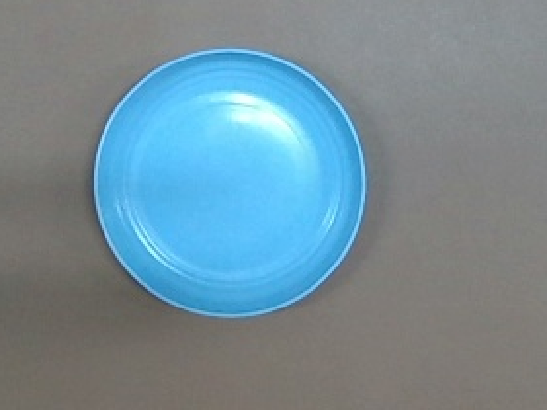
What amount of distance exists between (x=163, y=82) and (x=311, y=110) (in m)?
0.11

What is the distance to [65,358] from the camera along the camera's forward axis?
59.3 centimetres

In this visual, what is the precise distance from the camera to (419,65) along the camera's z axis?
559mm

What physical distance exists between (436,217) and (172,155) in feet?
0.67

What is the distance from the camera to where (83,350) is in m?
0.59

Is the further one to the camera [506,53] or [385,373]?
[385,373]

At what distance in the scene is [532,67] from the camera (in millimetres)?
559

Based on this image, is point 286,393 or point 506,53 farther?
point 286,393

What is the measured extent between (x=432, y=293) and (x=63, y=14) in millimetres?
349

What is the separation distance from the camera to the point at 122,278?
22.97 inches

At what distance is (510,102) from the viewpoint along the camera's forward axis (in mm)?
563

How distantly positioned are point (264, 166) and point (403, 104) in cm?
11.4

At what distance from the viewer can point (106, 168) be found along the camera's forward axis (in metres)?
0.55

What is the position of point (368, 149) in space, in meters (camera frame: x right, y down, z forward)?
(0.071, -0.042, 0.568)

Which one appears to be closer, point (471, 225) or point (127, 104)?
point (127, 104)

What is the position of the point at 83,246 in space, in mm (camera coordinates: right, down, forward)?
(-145, 31, 580)

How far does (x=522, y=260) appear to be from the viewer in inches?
22.90

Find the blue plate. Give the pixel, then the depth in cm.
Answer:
(229, 182), 56.5 cm
